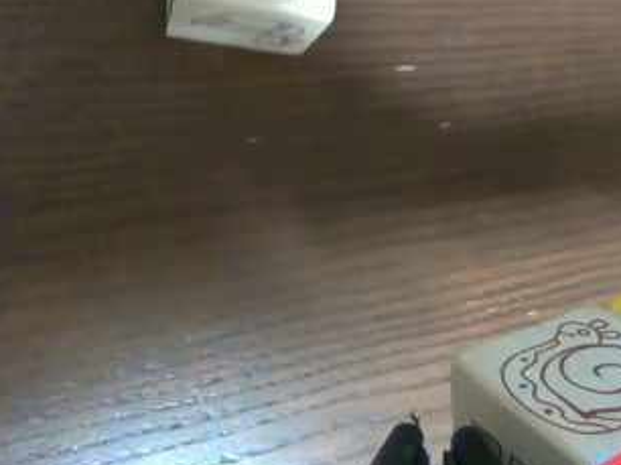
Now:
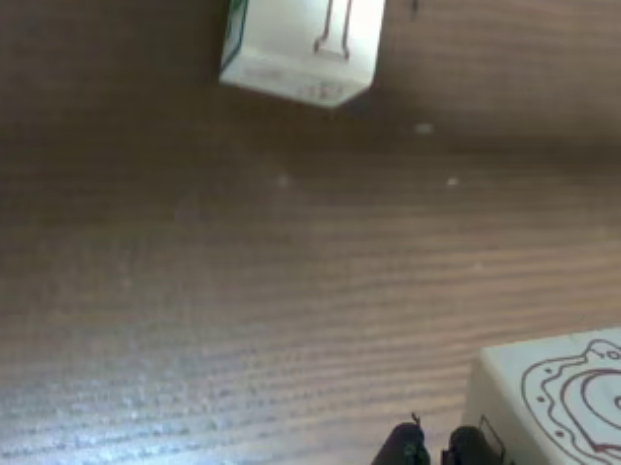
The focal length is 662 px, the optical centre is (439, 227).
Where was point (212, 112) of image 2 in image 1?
[163, 73]
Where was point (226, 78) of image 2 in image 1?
[172, 31]
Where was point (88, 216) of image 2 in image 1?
[36, 201]
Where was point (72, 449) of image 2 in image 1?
[51, 458]
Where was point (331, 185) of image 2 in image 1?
[308, 142]
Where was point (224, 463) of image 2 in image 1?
[223, 456]
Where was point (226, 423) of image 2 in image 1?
[220, 413]
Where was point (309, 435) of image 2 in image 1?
[314, 416]
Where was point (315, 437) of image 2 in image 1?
[321, 418]
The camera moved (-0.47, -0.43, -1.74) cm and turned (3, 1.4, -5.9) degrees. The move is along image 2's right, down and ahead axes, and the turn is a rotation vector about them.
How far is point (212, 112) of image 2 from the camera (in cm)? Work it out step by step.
Match in image 1: (163, 73)
Lens distortion: small
Corrected for the turn = (163, 73) rotated by (-3, -1.4, 5.9) degrees = (163, 80)
Parallax in x = 163 - 212 = -49 px
Pixels from centre = 163 - 439 = -276 px
Depth = (focal length × move right - pixels from centre × move ahead) / parallax = (662 × (-0.47) - (-276) × (-1.74)) / (-49) = (-311.14 - 480.24) / (-49) = -791.38 / (-49) = 16.2 cm
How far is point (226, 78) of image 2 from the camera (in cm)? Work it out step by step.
Match in image 1: (172, 31)
Lens distortion: small
Corrected for the turn = (172, 31) rotated by (-3, -1.4, 5.9) degrees = (177, 39)
Parallax in x = 177 - 226 = -49 px
Pixels from centre = 177 - 439 = -262 px
Depth = (focal length × move right - pixels from centre × move ahead) / parallax = (662 × (-0.47) - (-262) × (-1.74)) / (-49) = (-311.14 - 455.88) / (-49) = -767.02 / (-49) = 15.7 cm
